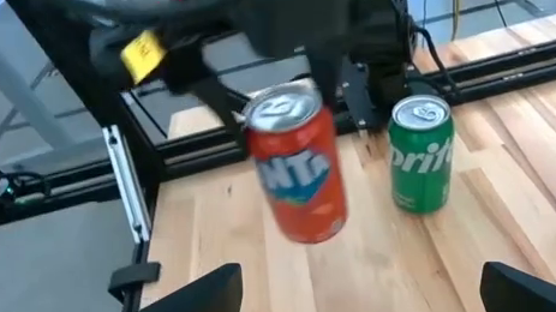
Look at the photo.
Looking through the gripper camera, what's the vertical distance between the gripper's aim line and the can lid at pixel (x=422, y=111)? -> Up by 1.3 centimetres.
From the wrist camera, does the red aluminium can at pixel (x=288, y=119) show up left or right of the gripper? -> Left.
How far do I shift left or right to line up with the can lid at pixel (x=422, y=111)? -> Right by 7.9 centimetres.
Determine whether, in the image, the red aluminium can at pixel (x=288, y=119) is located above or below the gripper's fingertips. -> Above.
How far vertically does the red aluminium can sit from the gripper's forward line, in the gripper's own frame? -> Up by 2.1 centimetres.
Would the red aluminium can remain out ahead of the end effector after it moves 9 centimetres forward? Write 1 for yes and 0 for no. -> 1
